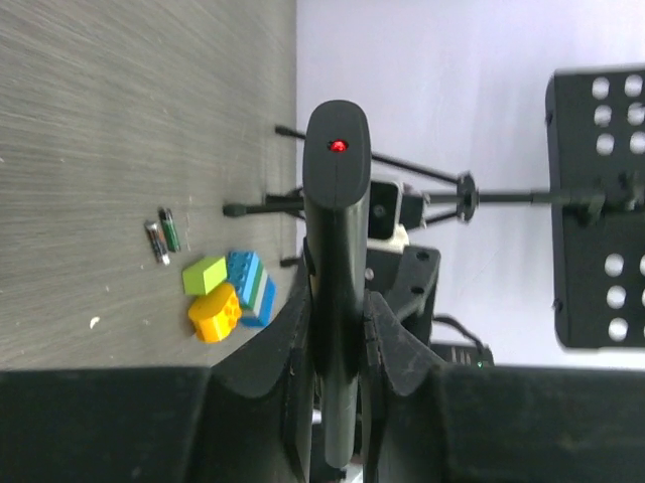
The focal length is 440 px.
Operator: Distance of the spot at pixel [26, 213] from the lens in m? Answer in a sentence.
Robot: From where the picture was taken, the spot at pixel [26, 213] is about 0.281 m away.
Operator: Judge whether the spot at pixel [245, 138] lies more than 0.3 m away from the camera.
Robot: yep
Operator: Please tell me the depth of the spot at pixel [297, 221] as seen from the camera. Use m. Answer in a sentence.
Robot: The spot at pixel [297, 221] has a depth from the camera of 0.832 m.
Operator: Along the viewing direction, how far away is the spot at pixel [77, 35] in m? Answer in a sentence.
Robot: The distance between the lens and the spot at pixel [77, 35] is 0.317 m.
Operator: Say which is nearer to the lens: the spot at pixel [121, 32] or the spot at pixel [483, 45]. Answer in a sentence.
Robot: Of the two, the spot at pixel [121, 32] and the spot at pixel [483, 45], the one nearest the camera is the spot at pixel [121, 32].
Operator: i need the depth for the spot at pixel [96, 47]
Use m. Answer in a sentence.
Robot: The camera's distance to the spot at pixel [96, 47] comes out to 0.336 m.
